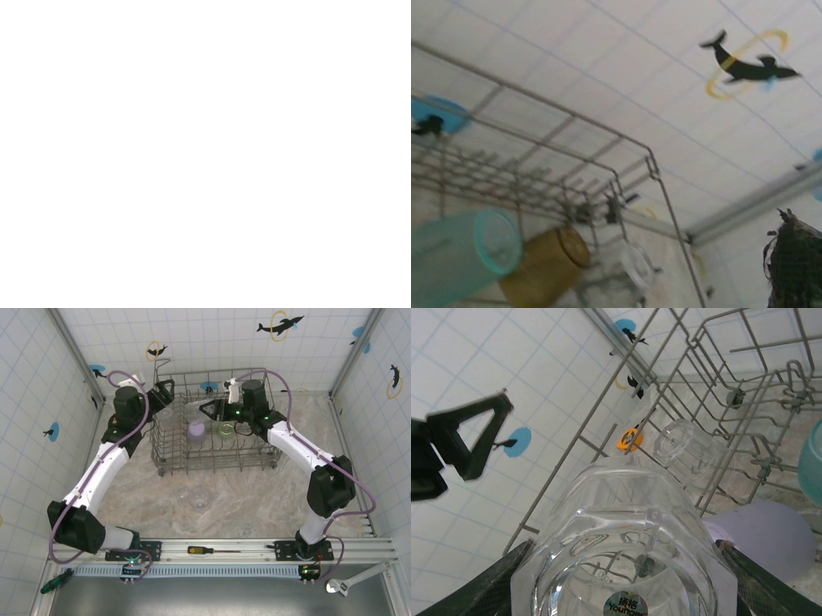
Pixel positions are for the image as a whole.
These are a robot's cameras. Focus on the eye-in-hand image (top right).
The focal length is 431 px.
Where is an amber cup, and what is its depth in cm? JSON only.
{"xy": [544, 272], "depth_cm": 42.4}
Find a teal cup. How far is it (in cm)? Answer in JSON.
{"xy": [448, 253], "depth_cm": 35.1}
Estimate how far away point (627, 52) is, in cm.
53.7
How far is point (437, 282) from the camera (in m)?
0.356
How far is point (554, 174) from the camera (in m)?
0.700
